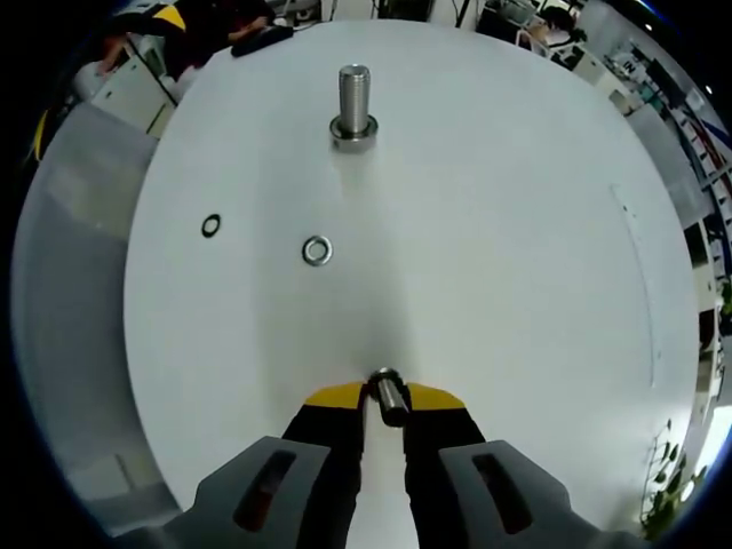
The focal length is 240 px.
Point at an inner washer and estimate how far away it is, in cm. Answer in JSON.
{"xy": [318, 248], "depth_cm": 14.7}
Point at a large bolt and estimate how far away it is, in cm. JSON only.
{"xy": [355, 104], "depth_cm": 12.5}
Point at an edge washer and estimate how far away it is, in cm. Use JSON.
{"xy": [209, 227], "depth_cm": 14.6}
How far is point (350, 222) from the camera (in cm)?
15.2
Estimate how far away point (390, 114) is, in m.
0.178
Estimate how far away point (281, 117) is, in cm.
17.4
